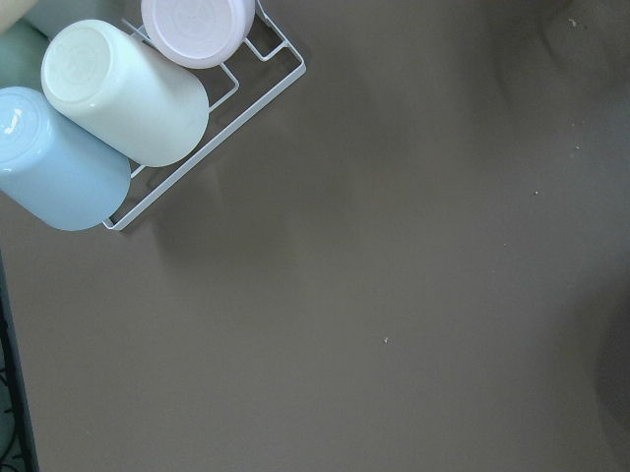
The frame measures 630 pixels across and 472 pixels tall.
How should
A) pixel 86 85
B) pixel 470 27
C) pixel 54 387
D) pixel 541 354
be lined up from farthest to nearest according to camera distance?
pixel 54 387 → pixel 470 27 → pixel 541 354 → pixel 86 85

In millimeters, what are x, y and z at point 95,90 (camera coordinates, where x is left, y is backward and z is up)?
(122, -253, 82)

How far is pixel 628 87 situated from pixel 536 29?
88 millimetres

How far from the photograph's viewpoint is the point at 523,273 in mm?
372

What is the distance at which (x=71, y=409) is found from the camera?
0.415 metres

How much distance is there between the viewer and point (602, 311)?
36.2 centimetres

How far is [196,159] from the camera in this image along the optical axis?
408 mm

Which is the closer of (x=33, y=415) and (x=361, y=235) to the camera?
(x=361, y=235)

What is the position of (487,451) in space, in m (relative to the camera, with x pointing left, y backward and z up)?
(-0.138, -0.365, -0.171)

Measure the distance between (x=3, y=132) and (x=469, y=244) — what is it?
0.333m

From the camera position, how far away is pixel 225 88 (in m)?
0.414

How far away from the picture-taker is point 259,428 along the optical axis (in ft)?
1.282

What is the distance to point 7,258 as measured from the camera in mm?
433

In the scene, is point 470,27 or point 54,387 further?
point 54,387

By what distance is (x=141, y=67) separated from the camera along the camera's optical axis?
263 mm

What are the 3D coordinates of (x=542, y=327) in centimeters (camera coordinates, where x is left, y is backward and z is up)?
(-18.2, -36.7, -7.2)

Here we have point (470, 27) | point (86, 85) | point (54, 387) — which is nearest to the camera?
point (86, 85)

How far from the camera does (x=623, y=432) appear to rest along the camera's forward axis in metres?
0.353

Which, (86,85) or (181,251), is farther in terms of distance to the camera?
(181,251)

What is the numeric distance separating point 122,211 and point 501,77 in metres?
0.353

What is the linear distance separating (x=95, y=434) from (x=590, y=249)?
0.452 metres

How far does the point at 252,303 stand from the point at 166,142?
0.527 feet

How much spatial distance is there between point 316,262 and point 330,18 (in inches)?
8.59
